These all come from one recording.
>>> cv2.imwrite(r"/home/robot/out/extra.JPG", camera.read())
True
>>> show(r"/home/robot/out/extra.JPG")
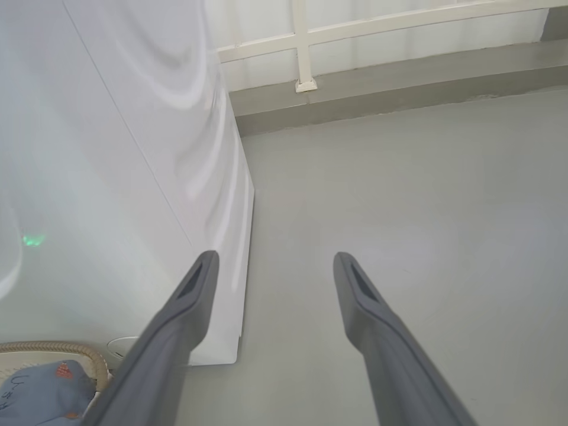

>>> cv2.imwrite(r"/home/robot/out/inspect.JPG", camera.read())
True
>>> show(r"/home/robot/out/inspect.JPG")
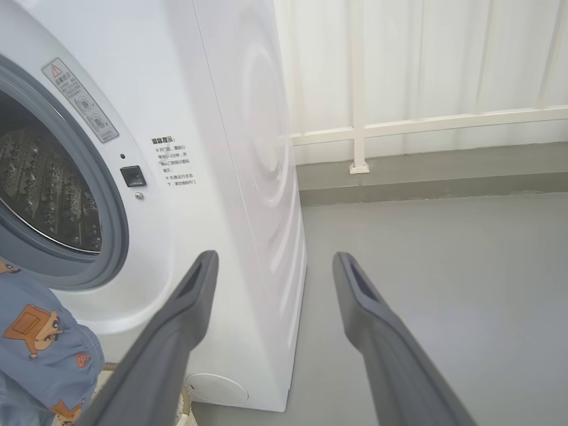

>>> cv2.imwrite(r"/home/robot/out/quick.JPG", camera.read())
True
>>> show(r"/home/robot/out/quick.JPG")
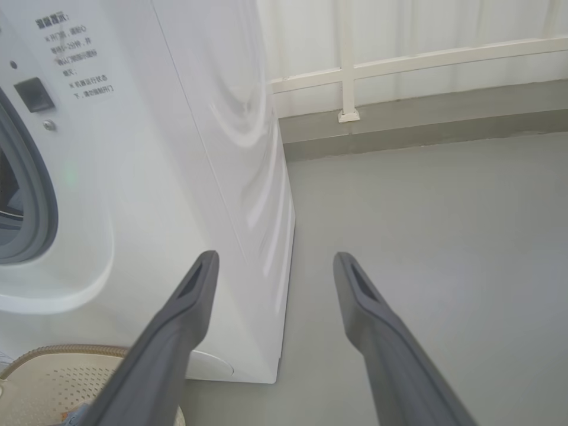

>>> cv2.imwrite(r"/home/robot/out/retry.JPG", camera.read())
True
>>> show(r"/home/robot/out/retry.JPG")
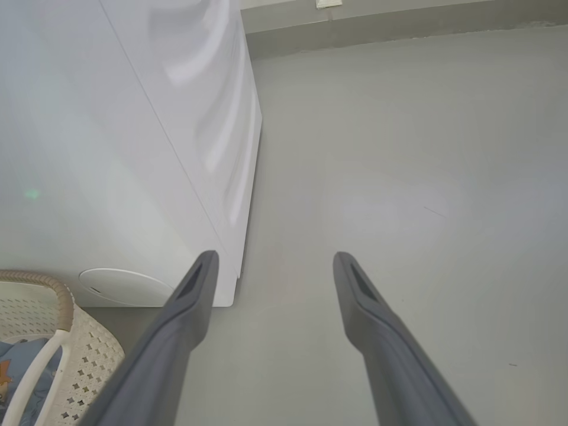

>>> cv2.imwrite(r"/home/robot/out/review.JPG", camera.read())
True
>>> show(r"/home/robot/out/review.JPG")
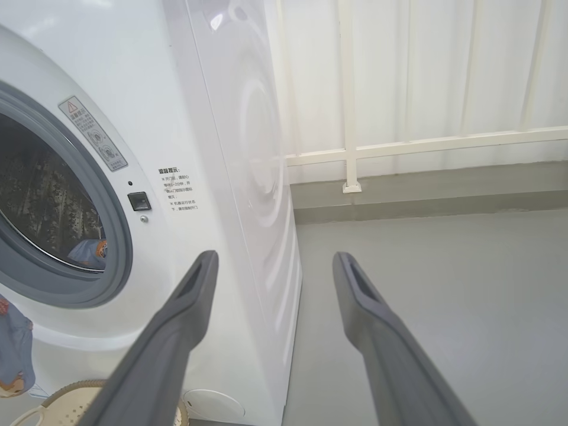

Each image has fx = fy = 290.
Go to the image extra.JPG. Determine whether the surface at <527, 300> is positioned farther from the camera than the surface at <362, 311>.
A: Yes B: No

A

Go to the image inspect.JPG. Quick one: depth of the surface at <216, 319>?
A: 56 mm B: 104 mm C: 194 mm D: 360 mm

D

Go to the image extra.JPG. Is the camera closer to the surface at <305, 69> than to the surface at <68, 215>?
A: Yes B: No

B

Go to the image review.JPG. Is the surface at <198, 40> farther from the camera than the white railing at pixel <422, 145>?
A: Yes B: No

B

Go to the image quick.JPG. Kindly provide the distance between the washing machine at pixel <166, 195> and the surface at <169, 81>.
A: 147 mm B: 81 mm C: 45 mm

B

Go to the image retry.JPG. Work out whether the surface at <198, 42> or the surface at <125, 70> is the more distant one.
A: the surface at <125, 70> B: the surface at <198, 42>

B

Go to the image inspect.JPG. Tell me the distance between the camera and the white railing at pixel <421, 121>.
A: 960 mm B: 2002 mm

A

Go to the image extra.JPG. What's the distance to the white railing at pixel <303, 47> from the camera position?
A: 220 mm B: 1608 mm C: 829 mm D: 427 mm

C

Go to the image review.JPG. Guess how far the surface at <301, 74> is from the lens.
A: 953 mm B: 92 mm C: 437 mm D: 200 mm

A

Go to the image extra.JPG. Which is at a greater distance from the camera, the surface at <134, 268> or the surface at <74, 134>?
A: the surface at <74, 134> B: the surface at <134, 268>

B

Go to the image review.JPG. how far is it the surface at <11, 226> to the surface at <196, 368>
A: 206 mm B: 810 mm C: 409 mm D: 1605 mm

C

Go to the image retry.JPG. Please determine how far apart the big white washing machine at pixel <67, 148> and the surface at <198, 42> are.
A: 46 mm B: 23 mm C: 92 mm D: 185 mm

D

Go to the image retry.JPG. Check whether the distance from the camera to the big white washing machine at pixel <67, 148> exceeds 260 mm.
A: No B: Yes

A

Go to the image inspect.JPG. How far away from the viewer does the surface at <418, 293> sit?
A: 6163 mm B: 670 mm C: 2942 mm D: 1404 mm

B

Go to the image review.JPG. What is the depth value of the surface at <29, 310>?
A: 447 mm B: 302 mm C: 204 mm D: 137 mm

A

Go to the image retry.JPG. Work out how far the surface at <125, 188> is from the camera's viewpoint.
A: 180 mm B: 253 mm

A

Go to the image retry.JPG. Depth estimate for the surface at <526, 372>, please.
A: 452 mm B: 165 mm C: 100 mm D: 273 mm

D

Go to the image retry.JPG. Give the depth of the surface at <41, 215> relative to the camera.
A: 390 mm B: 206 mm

B

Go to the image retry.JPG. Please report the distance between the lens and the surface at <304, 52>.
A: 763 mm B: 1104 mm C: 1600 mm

A

